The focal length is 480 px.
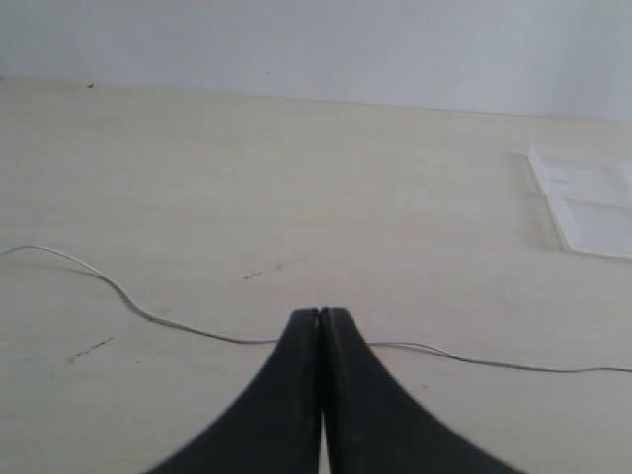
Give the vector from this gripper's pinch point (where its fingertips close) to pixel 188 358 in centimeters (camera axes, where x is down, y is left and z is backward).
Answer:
(6.0, 8.2, -19.1)

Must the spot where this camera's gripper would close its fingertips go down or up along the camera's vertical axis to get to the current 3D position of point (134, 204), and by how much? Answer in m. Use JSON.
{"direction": "up", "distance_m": 0.041}

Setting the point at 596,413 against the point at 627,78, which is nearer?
the point at 596,413

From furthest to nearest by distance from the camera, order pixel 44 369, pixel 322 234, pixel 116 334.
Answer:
pixel 322 234
pixel 116 334
pixel 44 369

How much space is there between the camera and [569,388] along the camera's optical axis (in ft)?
1.045

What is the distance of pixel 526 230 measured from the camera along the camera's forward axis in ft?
1.512

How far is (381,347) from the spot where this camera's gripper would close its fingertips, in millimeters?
225

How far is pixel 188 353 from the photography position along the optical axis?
0.315 metres

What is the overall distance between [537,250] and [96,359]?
1.195ft

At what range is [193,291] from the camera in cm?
35.8

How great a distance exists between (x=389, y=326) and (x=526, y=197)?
0.251 metres

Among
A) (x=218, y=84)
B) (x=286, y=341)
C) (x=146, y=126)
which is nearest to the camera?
(x=286, y=341)

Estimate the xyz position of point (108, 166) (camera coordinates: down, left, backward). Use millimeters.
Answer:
(-48, 205, -487)

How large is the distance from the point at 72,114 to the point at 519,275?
0.510 m

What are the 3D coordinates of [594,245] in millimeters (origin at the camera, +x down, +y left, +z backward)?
(28, -258, -451)

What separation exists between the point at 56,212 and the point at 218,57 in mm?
303

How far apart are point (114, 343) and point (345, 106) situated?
45.2cm

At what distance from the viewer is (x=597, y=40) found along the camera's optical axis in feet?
2.069

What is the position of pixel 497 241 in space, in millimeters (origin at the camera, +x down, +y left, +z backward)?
(24, -166, -442)

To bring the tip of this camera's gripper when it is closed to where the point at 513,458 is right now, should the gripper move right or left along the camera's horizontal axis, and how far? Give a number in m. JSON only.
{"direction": "right", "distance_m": 0.110}

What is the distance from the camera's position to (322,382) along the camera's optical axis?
0.099m

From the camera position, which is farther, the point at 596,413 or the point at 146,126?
the point at 146,126

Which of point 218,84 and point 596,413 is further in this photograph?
point 218,84

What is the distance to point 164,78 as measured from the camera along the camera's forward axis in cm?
64.0

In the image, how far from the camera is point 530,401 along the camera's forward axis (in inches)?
12.14

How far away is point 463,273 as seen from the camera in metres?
0.403

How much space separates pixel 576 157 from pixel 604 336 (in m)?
0.303
